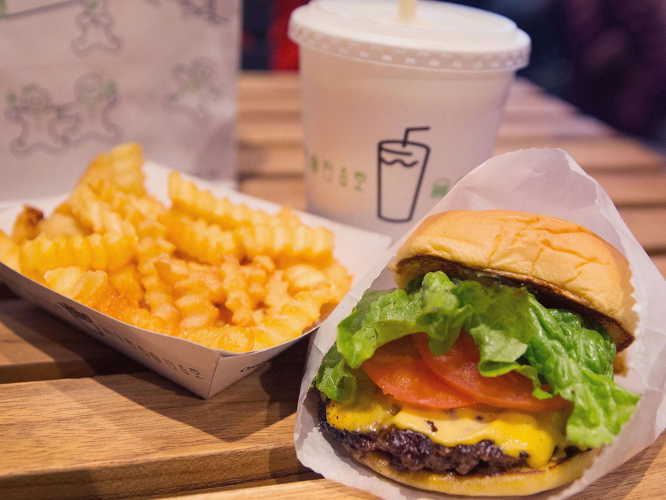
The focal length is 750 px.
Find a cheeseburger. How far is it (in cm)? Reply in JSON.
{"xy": [484, 356], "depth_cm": 29.2}
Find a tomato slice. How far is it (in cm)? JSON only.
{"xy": [481, 385], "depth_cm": 30.1}
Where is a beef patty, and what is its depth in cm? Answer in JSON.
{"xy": [423, 450], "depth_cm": 29.2}
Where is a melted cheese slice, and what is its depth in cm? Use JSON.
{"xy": [454, 423], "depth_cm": 29.9}
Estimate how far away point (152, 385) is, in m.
0.348
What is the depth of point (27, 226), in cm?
38.4
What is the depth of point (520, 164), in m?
0.344
